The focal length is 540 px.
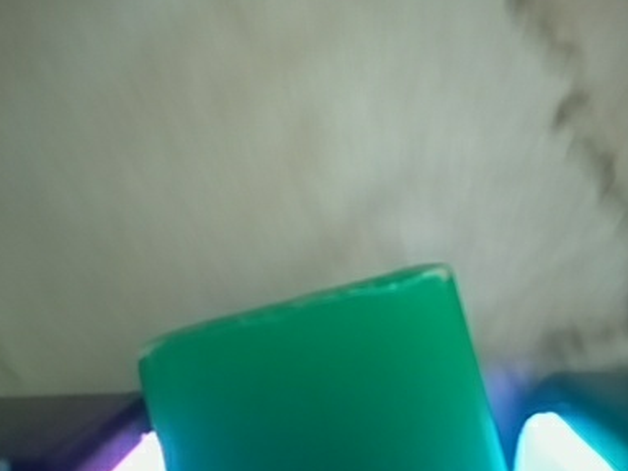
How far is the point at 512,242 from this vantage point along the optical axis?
0.238ft

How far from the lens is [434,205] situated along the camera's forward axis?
73mm

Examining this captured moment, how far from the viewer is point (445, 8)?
75 millimetres

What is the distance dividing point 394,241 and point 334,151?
0.59 inches

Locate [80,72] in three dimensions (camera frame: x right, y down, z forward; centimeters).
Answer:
(-3.4, -2.3, 7.7)

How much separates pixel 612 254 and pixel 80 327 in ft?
0.24

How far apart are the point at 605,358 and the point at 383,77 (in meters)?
0.05

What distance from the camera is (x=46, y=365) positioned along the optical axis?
7.4cm

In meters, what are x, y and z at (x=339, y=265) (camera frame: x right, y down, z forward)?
(0.003, 0.004, 0.073)

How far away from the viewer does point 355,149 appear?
0.07m

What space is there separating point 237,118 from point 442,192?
30 millimetres

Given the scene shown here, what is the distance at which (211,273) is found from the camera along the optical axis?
2.92 inches

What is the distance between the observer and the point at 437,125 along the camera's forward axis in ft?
0.24

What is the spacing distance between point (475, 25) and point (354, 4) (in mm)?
17

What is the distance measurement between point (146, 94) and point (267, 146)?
0.062 ft

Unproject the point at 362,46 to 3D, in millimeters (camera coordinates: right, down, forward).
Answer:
(7, -26, 75)

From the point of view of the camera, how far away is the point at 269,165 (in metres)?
0.07

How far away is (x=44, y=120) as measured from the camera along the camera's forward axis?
0.252 feet
